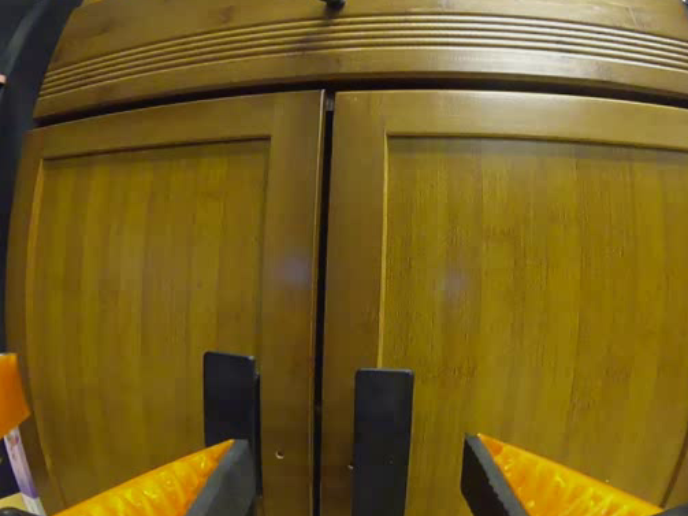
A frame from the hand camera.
Question: How far apart, point to point, are the point at (x=296, y=258) and the point at (x=545, y=285) (millimeters)? Roughly is fine.
Answer: approx 143 mm

Question: Compute the depth of the point at (x=242, y=28) in camera coordinates. [millimeters] Roughly is fine.
Answer: Maybe 277 mm.

Question: Under 100 mm from the camera, the point at (x=387, y=122)? Reply YES or NO.
Answer: NO

Question: Range to the point at (x=341, y=114) (millimeters)? Roughly is fine.
Answer: It's 251 mm away.

